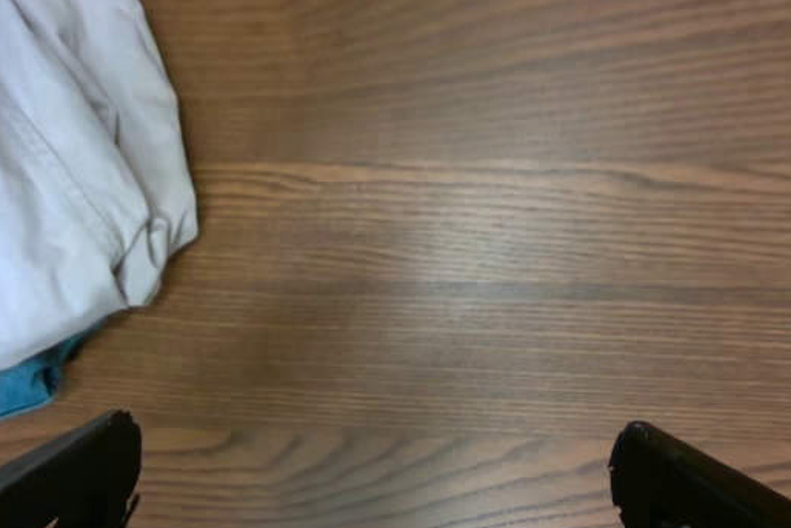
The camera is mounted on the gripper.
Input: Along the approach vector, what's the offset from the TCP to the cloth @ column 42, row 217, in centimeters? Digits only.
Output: 14.2
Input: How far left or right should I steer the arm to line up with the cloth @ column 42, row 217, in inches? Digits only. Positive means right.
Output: -6.1
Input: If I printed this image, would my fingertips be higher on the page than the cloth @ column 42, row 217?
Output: no
